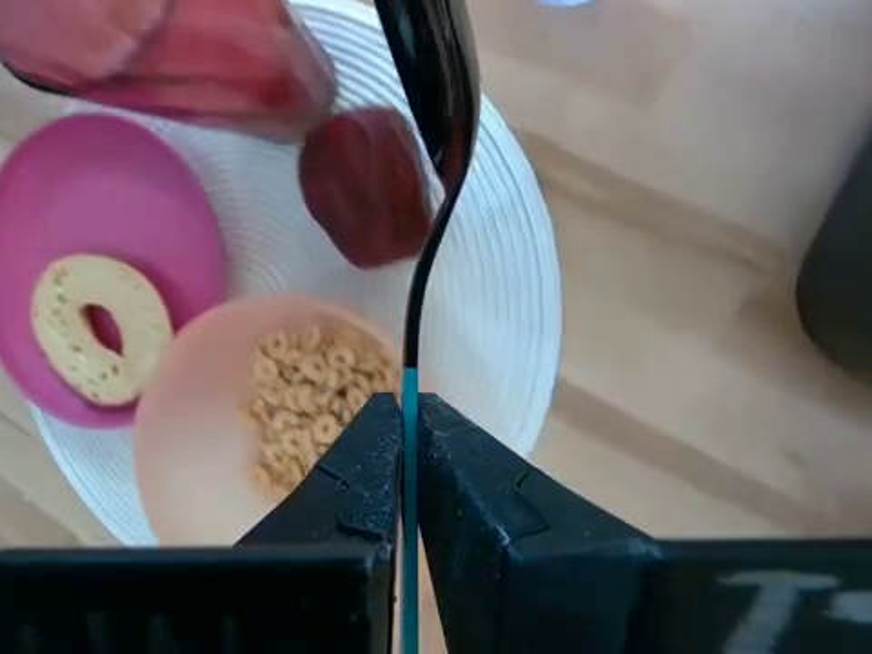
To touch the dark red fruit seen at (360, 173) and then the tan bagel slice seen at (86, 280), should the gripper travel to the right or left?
left
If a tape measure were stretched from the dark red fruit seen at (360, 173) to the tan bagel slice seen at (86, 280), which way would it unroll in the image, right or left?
left
